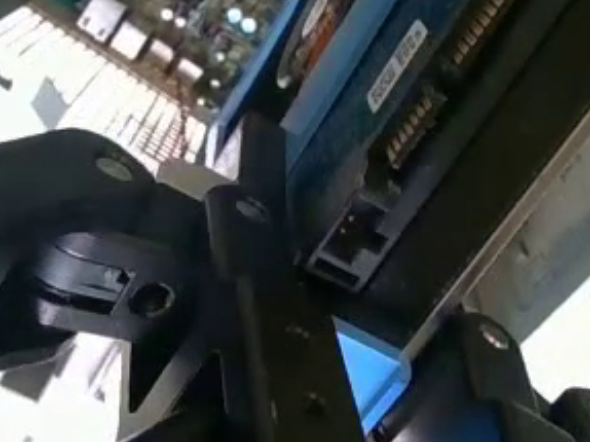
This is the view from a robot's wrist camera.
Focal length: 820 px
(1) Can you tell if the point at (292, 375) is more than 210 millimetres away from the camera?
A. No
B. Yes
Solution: A. No
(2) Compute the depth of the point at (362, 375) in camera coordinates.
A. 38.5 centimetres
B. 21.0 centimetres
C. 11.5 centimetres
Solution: C. 11.5 centimetres
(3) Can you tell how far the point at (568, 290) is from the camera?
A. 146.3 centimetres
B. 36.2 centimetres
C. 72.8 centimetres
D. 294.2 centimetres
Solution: B. 36.2 centimetres
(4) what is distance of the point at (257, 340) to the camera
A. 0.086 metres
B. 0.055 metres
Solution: A. 0.086 metres
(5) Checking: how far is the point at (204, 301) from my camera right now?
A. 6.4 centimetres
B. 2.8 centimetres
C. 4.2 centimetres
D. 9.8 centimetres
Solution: D. 9.8 centimetres
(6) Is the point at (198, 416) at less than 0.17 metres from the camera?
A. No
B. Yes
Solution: B. Yes
